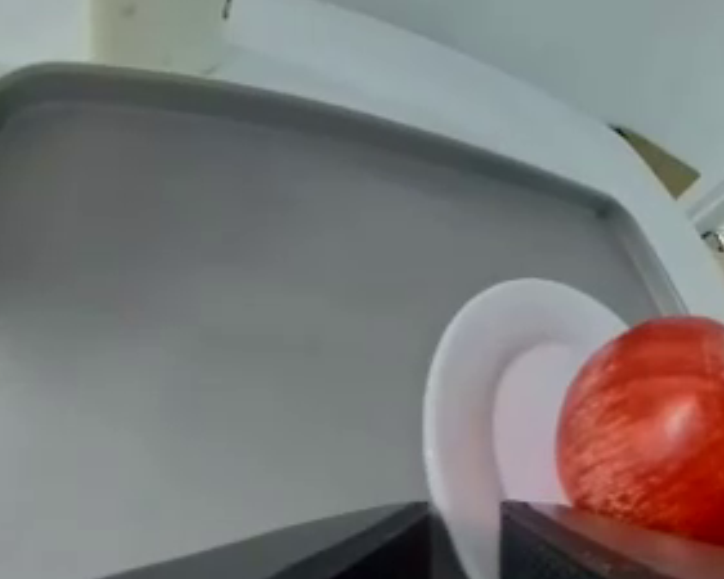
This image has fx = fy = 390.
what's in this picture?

A grey tray on a white surface holds a white dish with a shiny, streaky red round object at its right side, and dark gripper parts show along the bottom edge.

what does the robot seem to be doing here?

It looks like a pick-and-place task moving a red round object onto or off a white dish.

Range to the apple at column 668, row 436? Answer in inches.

3.0 inches

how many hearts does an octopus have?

An octopus has three hearts.

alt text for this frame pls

Wrist camera view of a round red fruit-like object by a white dish on a grey tray.

